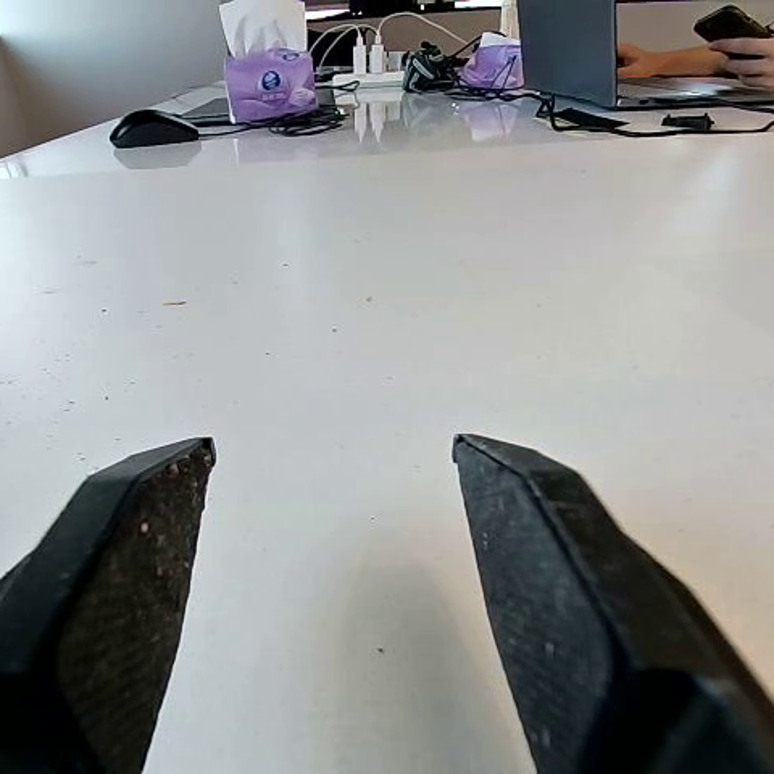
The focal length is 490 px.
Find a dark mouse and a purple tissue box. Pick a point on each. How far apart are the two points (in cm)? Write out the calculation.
Dark mouse: at (150, 128), depth ≈ 59.0 cm
Purple tissue box: at (268, 71), depth ≈ 61.7 cm
Offset across the image ≈ 16.4 cm
Depth offset = 61.7 − 59.0 = 2.7 cm
Total distance = √(offset across the image² + depth offset²) = √(16.4² + 2.7²) = 16.6 cm
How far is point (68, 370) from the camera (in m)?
0.199
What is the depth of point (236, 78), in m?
0.623
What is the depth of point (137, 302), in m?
0.246
